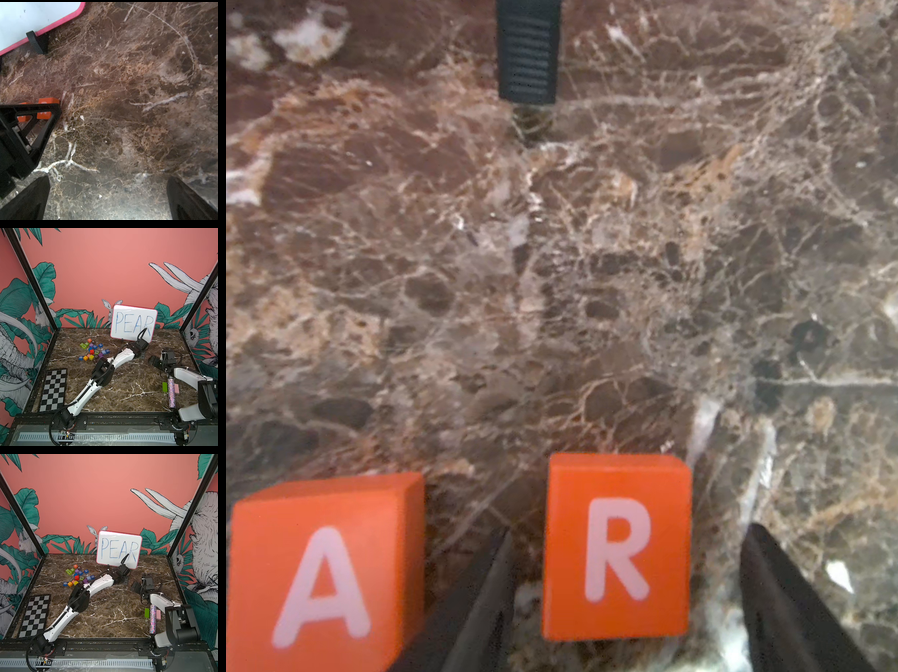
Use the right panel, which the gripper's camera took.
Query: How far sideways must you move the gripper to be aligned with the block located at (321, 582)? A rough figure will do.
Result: Estimate: 0.05 m to the left.
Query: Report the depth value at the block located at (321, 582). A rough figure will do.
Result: It's 0.08 m away.
